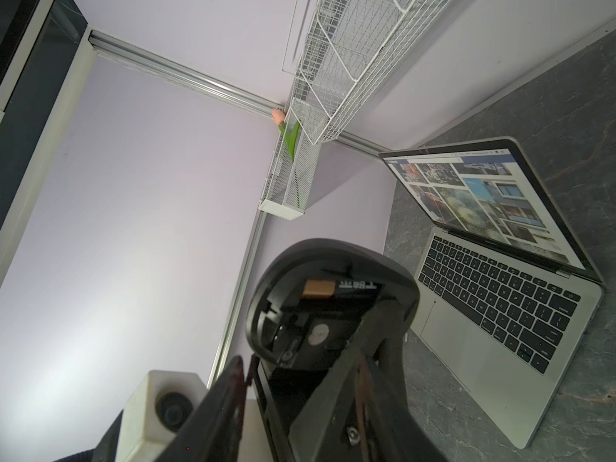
Q: which is nearer, the point at column 232, row 229 or the point at column 506, row 340
A: point at column 506, row 340
Q: Does the point at column 319, row 445 or the point at column 34, row 230 sit farther from the camera?
A: point at column 34, row 230
Q: camera to the point at column 12, row 285 distance pls
Answer in centimeters. Just the number.
A: 62.0
